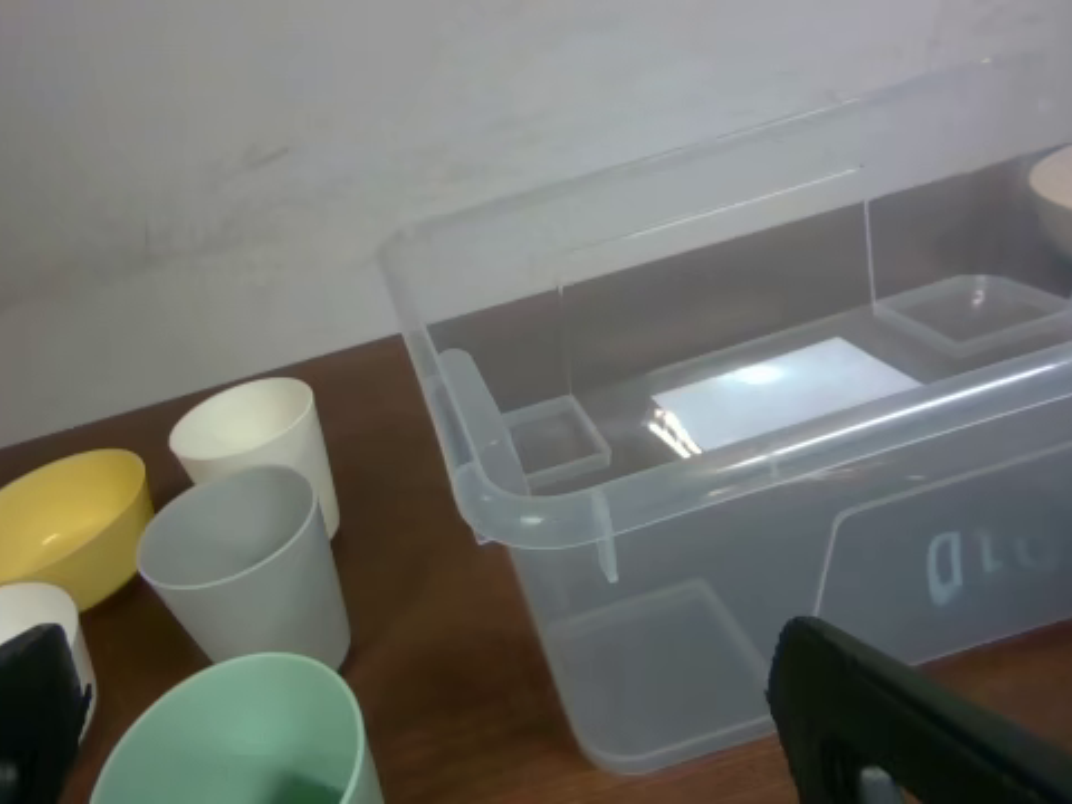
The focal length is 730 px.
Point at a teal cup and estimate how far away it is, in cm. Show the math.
Position in the image: (249, 738)
Endpoints: (130, 729), (362, 729)
Size in the image = 362 − 130 = 232 px
True size ≈ 7.0 cm
Depth = focal length × true size ÷ size in the image = 730 × 7.0 ÷ 232 = 22.0 cm
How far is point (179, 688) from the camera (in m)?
0.221
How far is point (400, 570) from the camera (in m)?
0.372
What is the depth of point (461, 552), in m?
0.372
